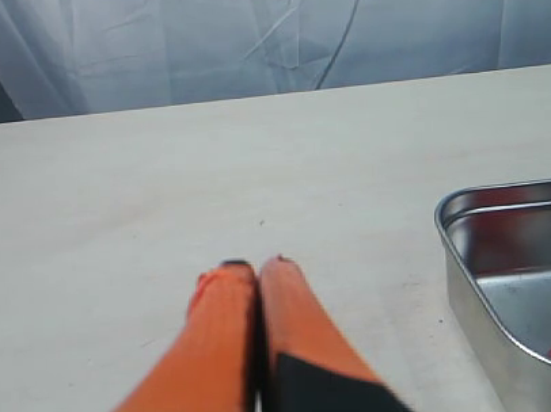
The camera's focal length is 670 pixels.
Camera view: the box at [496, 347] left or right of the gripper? right
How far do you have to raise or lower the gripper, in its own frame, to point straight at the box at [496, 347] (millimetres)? down by 138 millimetres
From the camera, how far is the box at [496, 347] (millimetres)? about 325 millimetres
